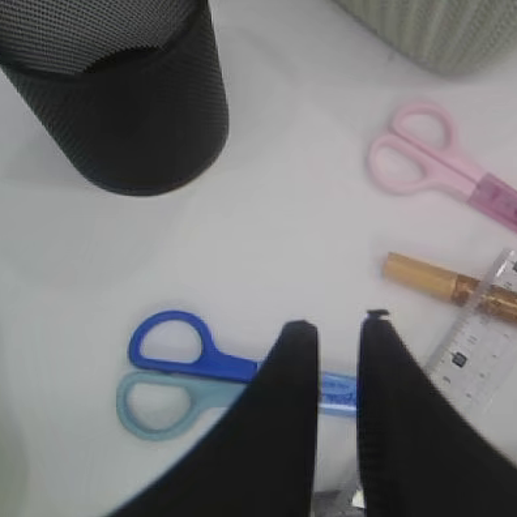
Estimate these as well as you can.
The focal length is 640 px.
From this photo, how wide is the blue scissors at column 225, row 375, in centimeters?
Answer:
4.2
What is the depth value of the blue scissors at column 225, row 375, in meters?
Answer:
0.261
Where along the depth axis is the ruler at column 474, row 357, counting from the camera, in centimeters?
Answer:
27.5
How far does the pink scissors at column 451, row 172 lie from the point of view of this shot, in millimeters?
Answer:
305
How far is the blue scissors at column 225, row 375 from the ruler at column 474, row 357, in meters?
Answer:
0.105
